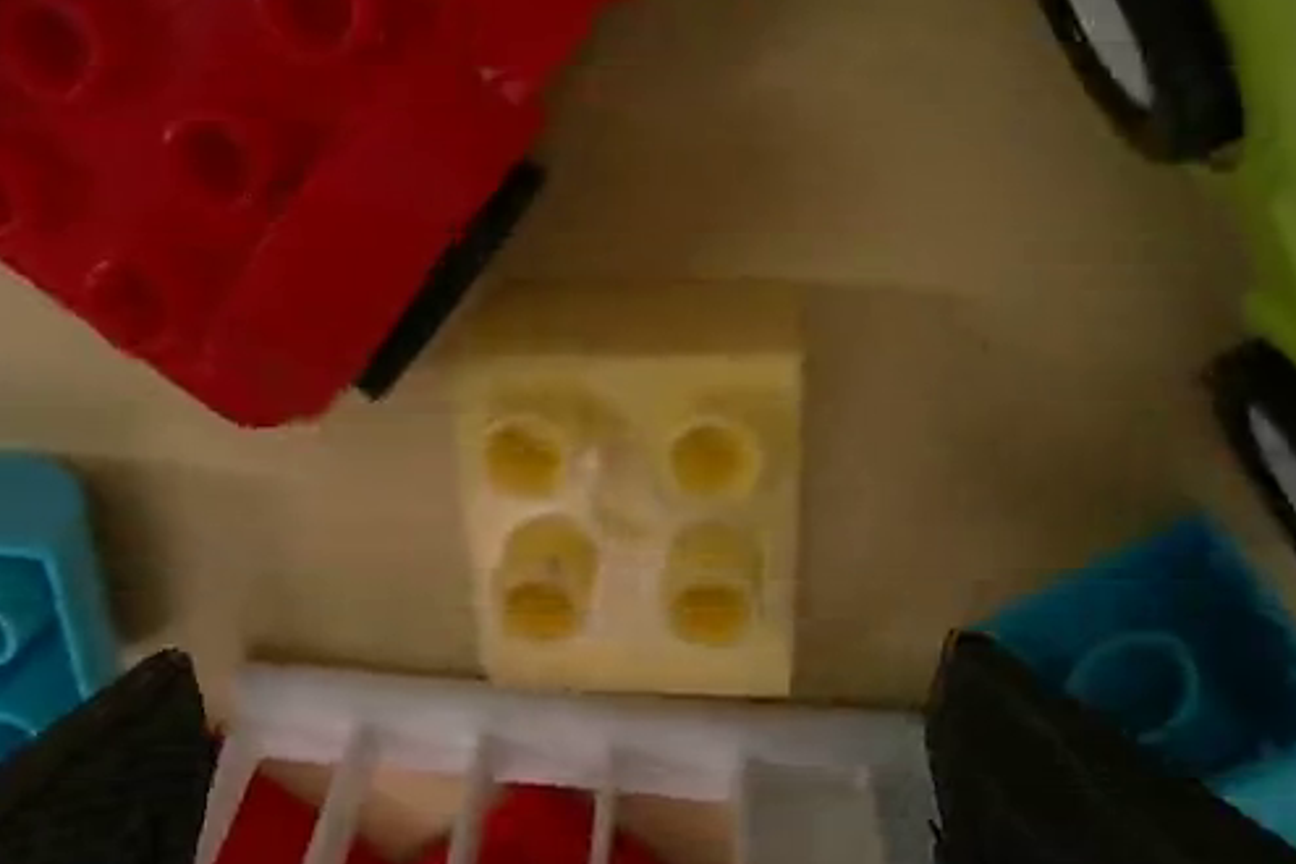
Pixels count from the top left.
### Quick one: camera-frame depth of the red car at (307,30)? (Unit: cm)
7.8 centimetres or so.

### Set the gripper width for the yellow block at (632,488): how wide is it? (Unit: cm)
It measures about 3.1 centimetres.

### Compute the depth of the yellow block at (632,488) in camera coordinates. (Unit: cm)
Roughly 9.3 centimetres.

